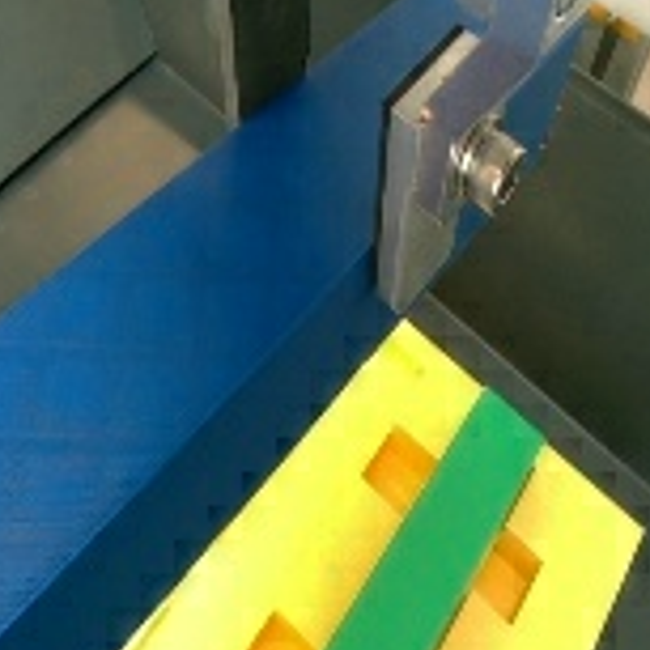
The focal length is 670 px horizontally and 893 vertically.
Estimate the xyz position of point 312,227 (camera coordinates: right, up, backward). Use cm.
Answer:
(-0.3, 1.5, -13.8)

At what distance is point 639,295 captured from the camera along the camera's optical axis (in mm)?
384

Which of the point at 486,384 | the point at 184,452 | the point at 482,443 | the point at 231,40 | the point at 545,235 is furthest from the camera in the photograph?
the point at 486,384

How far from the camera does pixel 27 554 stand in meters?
0.098

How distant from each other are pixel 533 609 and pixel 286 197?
10.07 inches

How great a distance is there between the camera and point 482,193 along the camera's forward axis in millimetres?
119

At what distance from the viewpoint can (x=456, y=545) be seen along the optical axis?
0.316m

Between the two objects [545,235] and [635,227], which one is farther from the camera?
[545,235]

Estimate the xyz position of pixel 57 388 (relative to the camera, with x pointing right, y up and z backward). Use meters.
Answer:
(-0.047, -0.008, -0.113)

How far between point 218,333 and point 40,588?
45 mm

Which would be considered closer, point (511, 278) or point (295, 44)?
point (295, 44)

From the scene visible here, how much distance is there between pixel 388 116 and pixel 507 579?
288 mm

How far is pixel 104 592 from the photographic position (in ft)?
0.357

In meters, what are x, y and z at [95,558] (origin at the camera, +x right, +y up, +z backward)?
(-0.036, -0.028, -0.103)

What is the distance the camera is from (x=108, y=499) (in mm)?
104

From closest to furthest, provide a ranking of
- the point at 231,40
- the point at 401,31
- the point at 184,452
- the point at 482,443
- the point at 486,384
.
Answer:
the point at 184,452
the point at 231,40
the point at 401,31
the point at 482,443
the point at 486,384

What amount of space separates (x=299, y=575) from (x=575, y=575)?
0.465ft

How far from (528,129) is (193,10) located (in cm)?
40.1

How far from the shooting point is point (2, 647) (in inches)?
3.67

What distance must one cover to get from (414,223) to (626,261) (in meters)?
0.296

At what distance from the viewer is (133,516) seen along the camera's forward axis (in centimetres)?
10.7

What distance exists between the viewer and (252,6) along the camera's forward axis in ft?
0.467
